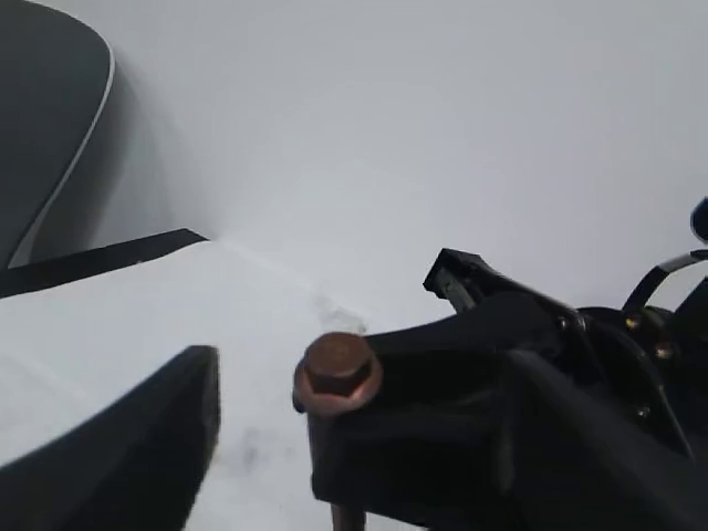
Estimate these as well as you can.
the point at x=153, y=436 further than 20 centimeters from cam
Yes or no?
No.
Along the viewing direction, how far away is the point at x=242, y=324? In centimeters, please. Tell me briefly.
Roughly 64.8 centimeters from the viewpoint.
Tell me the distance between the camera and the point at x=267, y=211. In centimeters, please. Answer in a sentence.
The point at x=267, y=211 sits about 82.2 centimeters away.
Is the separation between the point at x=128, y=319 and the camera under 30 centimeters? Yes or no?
No.
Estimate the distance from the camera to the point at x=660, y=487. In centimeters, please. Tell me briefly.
6.9 centimeters, roughly.
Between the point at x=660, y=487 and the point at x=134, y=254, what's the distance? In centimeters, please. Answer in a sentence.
It comes to 74.0 centimeters.
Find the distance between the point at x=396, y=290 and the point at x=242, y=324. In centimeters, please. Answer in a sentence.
It's about 22.3 centimeters.
